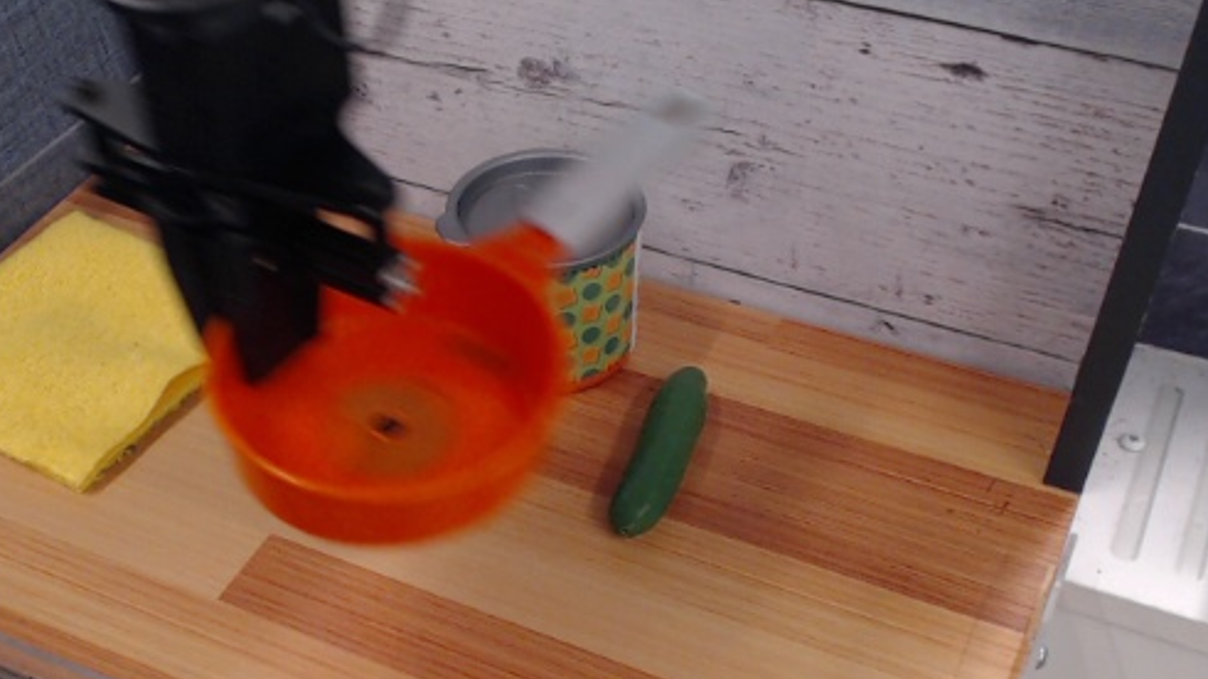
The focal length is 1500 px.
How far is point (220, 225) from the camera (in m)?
0.373
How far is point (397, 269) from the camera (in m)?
0.350
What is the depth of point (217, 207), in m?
0.371
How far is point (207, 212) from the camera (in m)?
0.373
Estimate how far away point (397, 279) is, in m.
0.351
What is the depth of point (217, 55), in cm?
32.8
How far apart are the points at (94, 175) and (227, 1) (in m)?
0.093
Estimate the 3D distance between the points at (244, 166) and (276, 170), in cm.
0.8
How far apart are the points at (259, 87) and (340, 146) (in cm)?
2.3
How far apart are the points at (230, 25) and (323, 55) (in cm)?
3.3
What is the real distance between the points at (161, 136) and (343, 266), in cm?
5.3
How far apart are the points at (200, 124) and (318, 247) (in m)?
0.039
